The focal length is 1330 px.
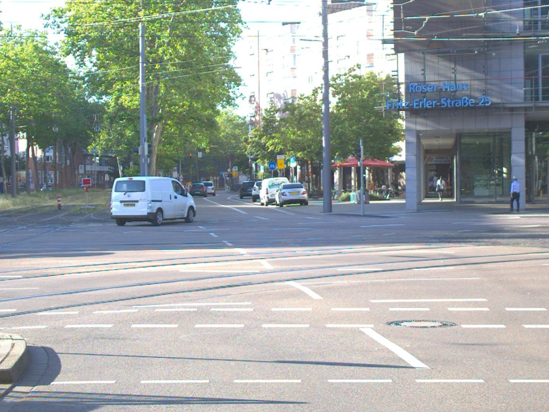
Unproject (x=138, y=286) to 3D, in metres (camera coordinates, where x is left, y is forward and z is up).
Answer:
(2.07, 20.21, -1.22)

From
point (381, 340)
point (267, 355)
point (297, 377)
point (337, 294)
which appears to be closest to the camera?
point (297, 377)

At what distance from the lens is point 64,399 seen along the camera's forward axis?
374 inches

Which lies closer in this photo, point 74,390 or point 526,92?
point 74,390

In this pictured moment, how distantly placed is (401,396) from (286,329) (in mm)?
4523

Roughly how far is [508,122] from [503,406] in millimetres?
54897

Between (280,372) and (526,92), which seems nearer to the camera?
(280,372)

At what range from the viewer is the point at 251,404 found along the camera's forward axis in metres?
9.28

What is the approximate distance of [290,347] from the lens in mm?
12608

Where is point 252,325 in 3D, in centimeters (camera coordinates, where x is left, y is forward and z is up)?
(24, 1448, -129)

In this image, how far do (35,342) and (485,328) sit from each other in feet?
15.6

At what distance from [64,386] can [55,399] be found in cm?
67

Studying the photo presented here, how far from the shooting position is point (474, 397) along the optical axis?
958cm

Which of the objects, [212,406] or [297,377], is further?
[297,377]

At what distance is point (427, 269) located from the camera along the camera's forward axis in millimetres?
23190

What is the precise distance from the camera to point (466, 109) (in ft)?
209

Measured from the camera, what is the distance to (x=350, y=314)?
15480 mm

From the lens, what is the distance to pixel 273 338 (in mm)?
13246

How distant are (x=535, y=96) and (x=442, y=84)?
4395mm

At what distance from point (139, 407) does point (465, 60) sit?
56.2 m

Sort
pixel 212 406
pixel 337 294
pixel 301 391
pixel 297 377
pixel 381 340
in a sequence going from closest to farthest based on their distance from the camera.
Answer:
pixel 212 406 < pixel 301 391 < pixel 297 377 < pixel 381 340 < pixel 337 294

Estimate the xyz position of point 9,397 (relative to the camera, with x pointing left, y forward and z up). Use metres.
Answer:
(1.91, 9.58, -1.37)

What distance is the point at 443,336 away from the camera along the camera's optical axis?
13.4 m
